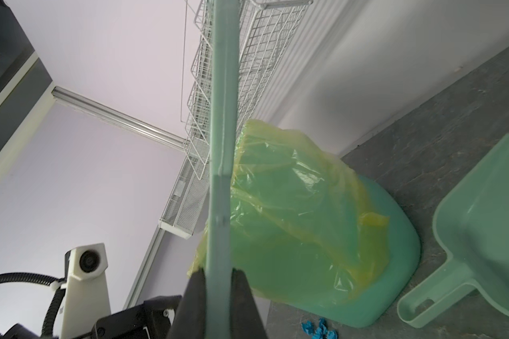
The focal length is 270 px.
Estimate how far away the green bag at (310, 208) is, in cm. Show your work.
True size: about 19.5 cm
Opposite edges: (300, 304), (318, 147)
Size in the image = sqrt((318 - 300)^2 + (304 - 147)^2) = 158 px
Depth = focal length * true size / size in the image = 270 * 19.5 / 158 = 33.3 cm
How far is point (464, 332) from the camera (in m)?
0.271
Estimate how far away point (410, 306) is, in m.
0.294
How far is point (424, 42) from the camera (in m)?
0.404
